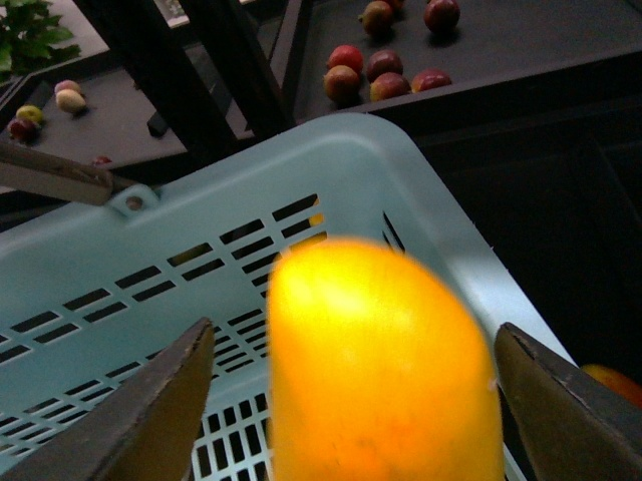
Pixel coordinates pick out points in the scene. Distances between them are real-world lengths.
Give an estimate of the distance between pixel <575, 127> and pixel <358, 402>. Answer in a sentence.
In the real scene, pixel <575, 127> and pixel <358, 402> are separated by 66.2 centimeters, point to point.
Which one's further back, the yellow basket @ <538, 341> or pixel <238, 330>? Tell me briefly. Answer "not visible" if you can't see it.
not visible
